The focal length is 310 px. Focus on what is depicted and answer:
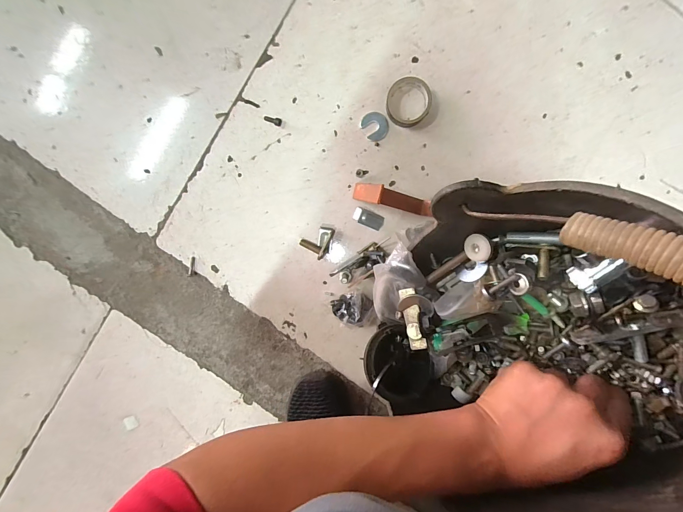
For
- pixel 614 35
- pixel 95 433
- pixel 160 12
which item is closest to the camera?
pixel 614 35

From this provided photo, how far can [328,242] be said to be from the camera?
41.5cm

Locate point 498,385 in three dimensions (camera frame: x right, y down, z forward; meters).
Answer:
(0.138, 0.114, 0.275)

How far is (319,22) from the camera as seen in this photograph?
1.281 feet

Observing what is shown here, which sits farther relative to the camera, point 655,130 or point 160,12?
point 160,12

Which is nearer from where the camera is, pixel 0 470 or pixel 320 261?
pixel 320 261

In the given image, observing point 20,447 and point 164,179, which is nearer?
point 164,179

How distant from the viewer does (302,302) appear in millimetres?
446

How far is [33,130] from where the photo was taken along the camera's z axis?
1.505 feet

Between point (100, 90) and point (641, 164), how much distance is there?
2.336 feet

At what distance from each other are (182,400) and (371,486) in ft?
1.27

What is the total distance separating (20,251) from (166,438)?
384 millimetres

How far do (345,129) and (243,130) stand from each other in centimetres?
13.4

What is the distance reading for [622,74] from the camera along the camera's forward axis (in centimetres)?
37.2

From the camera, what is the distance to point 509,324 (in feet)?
1.00

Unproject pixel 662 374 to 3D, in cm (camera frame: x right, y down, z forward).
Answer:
(27.8, 10.3, 27.1)

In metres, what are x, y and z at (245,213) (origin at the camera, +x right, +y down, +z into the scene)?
(-0.132, -0.058, 0.429)

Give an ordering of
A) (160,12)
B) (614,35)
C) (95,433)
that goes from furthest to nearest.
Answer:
(95,433) > (160,12) > (614,35)

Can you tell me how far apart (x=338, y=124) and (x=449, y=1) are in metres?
0.19

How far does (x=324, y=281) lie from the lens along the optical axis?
0.44 metres

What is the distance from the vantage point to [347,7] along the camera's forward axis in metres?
0.38

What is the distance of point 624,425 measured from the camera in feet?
0.77

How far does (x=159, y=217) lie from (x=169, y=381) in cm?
25.3
